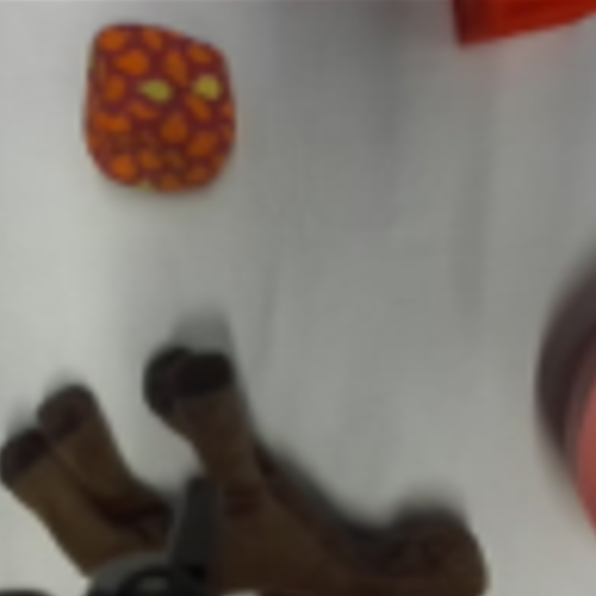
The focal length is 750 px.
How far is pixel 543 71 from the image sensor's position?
0.364m

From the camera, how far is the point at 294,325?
37.9 centimetres

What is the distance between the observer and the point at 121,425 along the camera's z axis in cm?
38.4

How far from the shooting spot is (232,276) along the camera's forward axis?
0.374 m

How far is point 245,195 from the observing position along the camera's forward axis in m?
0.368

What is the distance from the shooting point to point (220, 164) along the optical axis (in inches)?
13.37

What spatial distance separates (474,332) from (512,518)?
107 millimetres

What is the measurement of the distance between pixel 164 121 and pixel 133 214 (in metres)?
0.060

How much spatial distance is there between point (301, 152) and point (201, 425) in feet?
0.450

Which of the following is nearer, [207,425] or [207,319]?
[207,425]

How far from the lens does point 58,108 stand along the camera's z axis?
36.1 cm

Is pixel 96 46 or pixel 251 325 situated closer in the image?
pixel 96 46

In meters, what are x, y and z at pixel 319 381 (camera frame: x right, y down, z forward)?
(0.011, 0.043, 0.383)

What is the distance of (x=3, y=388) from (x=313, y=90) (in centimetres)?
21.2

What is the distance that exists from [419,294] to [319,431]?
8.7 centimetres

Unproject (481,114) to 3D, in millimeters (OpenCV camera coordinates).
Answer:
(86, -85, 366)

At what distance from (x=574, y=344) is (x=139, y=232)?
22.5 centimetres

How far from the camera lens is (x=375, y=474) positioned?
0.392 m

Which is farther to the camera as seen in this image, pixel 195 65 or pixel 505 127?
pixel 505 127

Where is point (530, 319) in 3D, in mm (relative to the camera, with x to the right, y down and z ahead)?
(117, 11, 381)

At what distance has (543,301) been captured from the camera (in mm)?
380
